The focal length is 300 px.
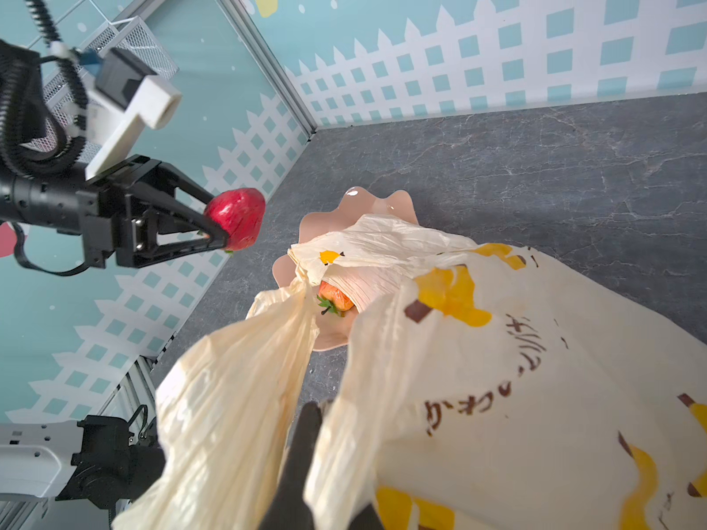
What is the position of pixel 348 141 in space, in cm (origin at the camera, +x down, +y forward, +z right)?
(-27.3, 69.3, -1.5)

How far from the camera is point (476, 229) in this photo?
42.3cm

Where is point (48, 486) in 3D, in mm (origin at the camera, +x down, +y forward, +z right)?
(240, 313, -351)

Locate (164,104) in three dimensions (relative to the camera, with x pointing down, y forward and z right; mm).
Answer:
(-111, 202, -140)

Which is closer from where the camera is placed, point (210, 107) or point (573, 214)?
point (573, 214)

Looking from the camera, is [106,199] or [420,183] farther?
[420,183]

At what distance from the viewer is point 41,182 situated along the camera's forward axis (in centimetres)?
20.4

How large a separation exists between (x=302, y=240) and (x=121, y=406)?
530 mm

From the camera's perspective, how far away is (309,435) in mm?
76

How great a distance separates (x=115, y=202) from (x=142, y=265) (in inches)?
2.06

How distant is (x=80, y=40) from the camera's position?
460 mm

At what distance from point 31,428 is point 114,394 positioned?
374mm

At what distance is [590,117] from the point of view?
42.8cm

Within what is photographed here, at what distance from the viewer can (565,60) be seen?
1.474ft

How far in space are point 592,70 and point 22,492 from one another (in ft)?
2.861

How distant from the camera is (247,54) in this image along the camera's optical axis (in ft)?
2.251

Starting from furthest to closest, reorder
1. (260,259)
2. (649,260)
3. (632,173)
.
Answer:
1. (260,259)
2. (632,173)
3. (649,260)

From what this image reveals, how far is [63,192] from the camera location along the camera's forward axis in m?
0.208

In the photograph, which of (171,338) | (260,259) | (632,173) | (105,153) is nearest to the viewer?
(105,153)

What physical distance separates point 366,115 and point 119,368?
0.810 m

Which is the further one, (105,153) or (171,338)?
(171,338)

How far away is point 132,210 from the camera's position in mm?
212

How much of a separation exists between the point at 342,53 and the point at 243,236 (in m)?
0.537
